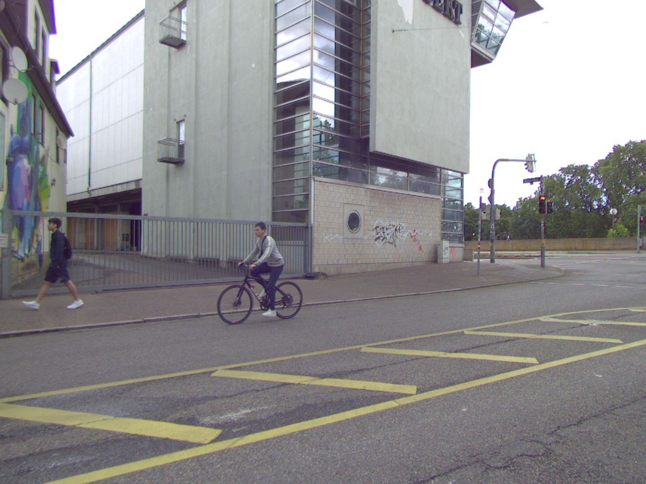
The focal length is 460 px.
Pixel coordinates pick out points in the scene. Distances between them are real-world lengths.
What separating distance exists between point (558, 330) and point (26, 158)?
1604 cm

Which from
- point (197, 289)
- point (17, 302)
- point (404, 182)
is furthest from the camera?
point (404, 182)

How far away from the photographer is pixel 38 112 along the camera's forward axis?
17.3 meters

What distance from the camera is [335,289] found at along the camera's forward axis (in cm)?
1304

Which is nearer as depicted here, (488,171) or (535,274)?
(535,274)

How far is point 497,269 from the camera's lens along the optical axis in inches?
734

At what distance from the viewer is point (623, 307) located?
935cm

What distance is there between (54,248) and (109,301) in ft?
5.24

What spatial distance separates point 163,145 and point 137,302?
17.0m

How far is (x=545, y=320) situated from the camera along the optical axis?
7.97 meters

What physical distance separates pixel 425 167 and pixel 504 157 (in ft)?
24.3

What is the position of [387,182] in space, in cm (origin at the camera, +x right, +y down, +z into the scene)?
(294, -264, 2106)

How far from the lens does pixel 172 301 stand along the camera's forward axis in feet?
34.1

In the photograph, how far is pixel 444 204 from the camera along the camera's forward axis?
24587mm

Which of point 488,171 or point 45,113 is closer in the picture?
point 45,113

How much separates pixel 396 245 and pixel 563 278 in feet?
25.5

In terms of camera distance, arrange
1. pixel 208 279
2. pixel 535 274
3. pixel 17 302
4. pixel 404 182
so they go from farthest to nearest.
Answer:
1. pixel 404 182
2. pixel 535 274
3. pixel 208 279
4. pixel 17 302

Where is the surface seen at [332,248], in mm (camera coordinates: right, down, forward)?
(374, 240, 18499)

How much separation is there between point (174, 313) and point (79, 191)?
117ft

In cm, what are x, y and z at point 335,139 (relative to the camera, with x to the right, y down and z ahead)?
(52, -429, 2003)

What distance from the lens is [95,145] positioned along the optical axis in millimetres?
36746

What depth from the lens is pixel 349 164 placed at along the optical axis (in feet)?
62.9

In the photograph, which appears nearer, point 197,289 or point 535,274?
point 197,289
